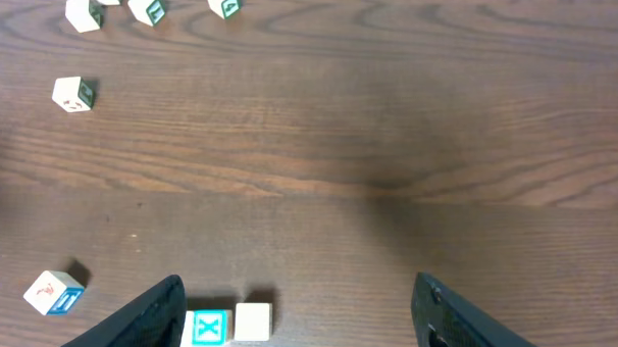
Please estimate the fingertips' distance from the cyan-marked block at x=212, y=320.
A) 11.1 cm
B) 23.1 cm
B
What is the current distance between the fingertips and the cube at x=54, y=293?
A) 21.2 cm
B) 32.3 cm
B
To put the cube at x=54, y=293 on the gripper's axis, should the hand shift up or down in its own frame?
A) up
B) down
B
